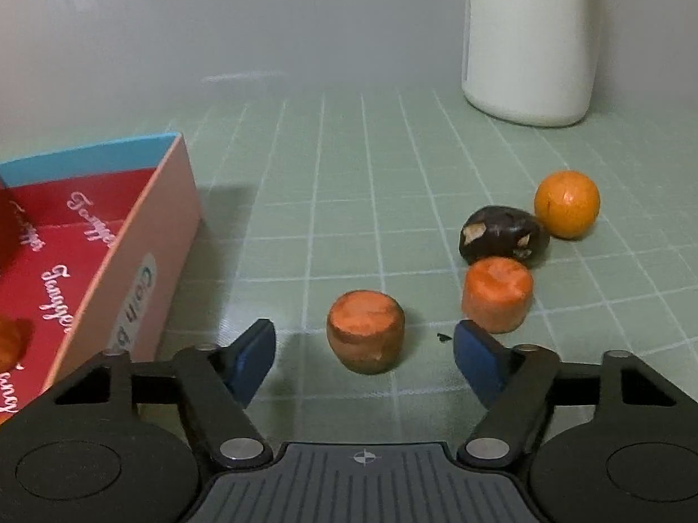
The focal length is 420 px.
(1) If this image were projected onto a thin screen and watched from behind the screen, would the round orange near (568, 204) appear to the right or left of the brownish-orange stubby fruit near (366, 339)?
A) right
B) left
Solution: B
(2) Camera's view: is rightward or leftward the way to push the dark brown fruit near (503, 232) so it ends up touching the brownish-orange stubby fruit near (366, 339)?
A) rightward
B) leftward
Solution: B
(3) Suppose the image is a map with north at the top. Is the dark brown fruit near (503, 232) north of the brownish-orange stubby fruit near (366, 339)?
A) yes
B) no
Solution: A
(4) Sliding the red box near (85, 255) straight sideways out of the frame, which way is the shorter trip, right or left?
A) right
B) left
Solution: B
